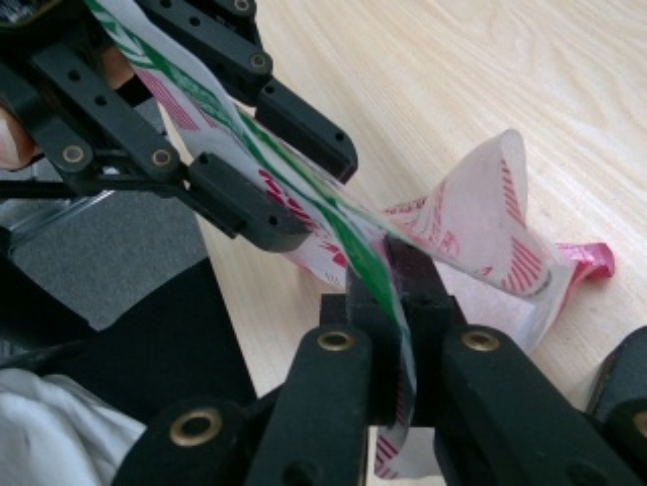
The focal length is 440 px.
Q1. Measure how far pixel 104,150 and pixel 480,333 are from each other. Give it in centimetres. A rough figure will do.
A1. approximately 12cm

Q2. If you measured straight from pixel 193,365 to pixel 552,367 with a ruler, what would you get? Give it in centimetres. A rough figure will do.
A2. approximately 26cm

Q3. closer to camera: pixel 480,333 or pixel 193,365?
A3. pixel 480,333

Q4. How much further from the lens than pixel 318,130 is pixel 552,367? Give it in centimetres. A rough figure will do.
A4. approximately 4cm

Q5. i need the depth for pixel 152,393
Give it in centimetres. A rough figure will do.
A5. approximately 34cm

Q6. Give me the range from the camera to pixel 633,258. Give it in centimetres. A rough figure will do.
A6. approximately 20cm

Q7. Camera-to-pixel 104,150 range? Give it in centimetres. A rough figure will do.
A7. approximately 13cm

